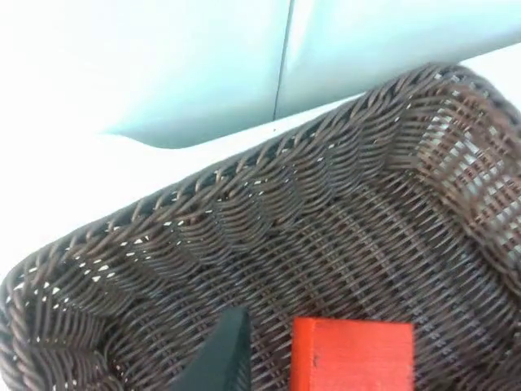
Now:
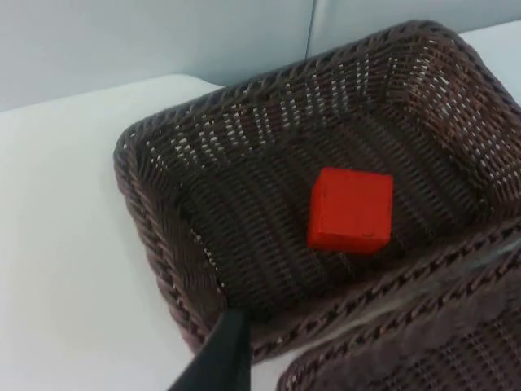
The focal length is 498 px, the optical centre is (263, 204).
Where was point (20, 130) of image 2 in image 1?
out of view
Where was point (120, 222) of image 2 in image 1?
hidden
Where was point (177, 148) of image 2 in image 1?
[95, 279]
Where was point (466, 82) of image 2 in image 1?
[504, 154]
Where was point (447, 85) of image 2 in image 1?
[475, 153]
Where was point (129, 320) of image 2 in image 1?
out of view
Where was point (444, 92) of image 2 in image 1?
[471, 162]
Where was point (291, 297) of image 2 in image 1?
out of view
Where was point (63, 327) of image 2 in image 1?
out of view
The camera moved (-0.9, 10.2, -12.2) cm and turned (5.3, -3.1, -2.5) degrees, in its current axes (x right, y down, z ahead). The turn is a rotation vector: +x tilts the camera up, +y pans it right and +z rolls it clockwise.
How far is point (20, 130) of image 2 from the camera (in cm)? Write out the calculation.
Same point in image 1: out of view, so can't triangulate
Depth by eye ~ 43.8 cm
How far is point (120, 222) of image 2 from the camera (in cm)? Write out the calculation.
Same point in image 1: hidden, so can't triangulate
Depth by eye ~ 40.5 cm
